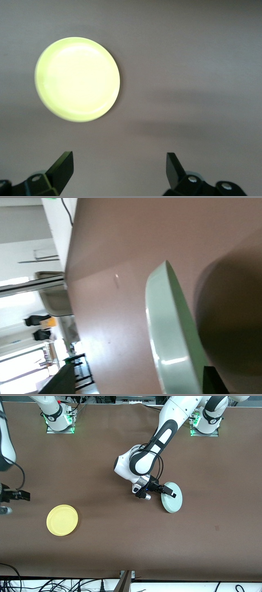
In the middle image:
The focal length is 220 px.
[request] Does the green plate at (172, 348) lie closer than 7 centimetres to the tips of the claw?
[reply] Yes.
